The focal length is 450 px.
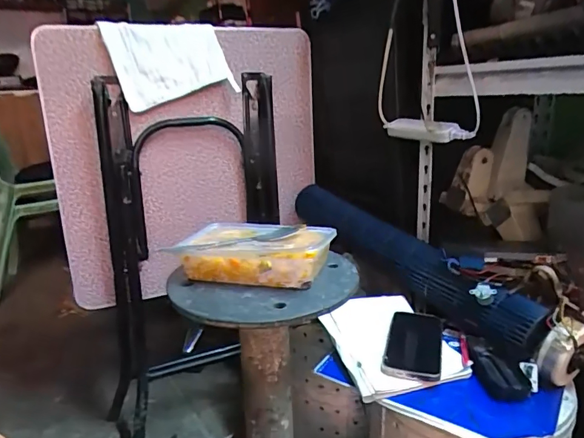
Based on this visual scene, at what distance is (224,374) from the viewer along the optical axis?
50.45 inches

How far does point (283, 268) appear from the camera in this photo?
47.1 cm

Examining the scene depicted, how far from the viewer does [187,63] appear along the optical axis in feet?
2.924

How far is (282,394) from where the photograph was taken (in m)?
0.547

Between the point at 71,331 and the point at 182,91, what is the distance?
1293 mm

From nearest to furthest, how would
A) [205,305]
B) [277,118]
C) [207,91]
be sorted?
[205,305] → [207,91] → [277,118]

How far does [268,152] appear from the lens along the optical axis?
103.6 cm

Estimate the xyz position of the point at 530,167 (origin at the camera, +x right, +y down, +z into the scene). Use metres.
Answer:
(0.510, -0.110, 0.959)

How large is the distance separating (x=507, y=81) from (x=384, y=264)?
0.391 m

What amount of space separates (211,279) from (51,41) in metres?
0.584

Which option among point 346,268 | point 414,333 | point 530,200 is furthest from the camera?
point 530,200

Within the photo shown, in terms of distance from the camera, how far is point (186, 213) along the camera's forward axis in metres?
1.003

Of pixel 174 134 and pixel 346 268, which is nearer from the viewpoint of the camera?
pixel 346 268

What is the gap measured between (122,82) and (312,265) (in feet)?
1.998

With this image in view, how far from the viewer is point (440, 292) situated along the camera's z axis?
76.4 cm

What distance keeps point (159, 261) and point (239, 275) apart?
0.584m

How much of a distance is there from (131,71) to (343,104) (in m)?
0.418

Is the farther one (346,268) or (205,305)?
(346,268)

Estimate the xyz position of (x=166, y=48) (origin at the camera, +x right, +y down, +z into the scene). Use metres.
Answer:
(-0.239, -0.326, 0.861)

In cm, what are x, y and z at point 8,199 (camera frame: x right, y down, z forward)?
(-109.6, -7.4, 173.7)

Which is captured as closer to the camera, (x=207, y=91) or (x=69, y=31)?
(x=69, y=31)

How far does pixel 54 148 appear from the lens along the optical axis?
87.5 centimetres

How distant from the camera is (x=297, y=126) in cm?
107.4
